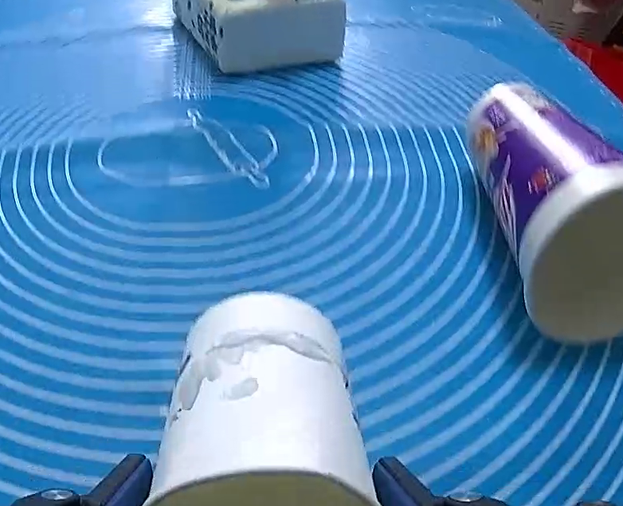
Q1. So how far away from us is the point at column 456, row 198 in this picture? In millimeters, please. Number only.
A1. 300

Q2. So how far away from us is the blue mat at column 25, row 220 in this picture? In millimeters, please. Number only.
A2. 262

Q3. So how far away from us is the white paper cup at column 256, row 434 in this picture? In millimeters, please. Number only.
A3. 108

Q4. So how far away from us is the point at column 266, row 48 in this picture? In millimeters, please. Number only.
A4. 373

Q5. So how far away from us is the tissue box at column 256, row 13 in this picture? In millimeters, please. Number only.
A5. 355

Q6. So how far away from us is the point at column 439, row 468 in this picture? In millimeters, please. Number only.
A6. 188

